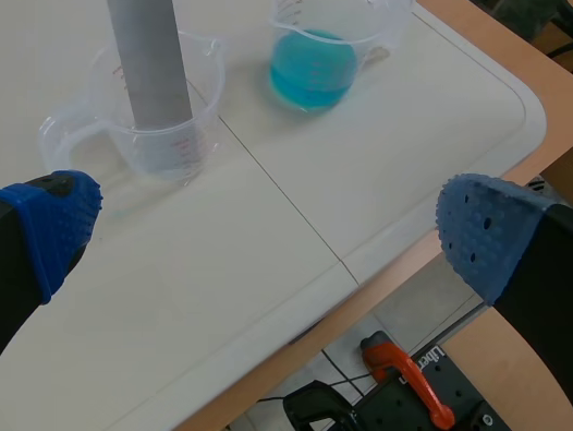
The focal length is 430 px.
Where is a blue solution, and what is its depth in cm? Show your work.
Position in the image: (314, 71)
Edges: (271, 63), (350, 82)
Span in pixels = √((350 - 271)² + (82 - 63)²) = 81 px
Actual span ≈ 7.0 cm
Distance from the camera = focal length × actual span / span in pixels = 430 × 7.0 / 81 = 37.2 cm
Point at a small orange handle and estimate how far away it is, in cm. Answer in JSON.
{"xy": [381, 357], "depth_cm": 49.0}
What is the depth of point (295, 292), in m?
0.303
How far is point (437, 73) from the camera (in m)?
0.417
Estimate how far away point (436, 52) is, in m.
0.431
